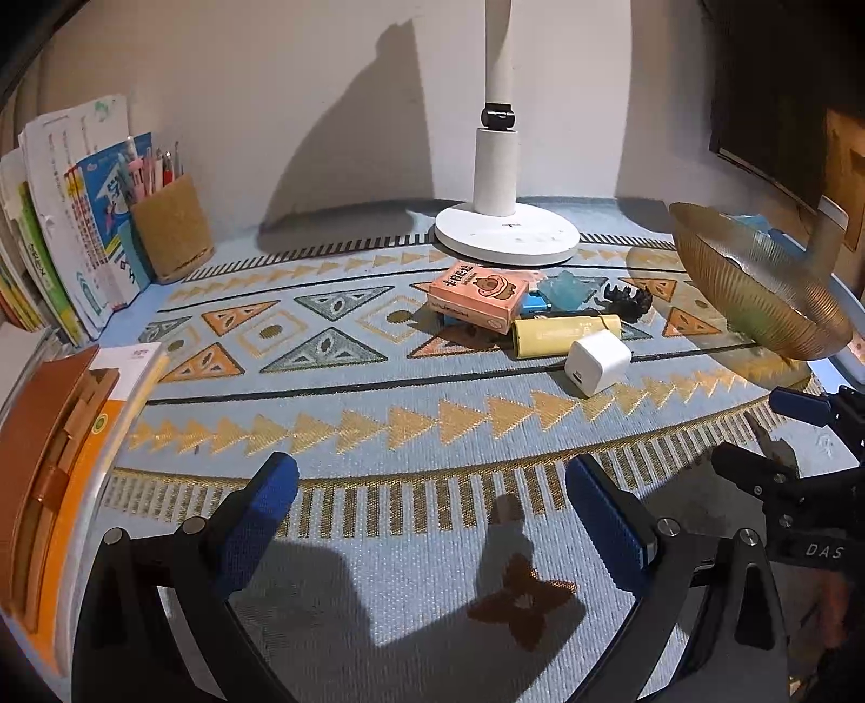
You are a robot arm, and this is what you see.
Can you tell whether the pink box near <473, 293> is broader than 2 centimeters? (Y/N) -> Y
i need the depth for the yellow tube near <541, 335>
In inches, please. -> 7.7 inches
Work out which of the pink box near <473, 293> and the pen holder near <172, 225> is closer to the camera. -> the pink box
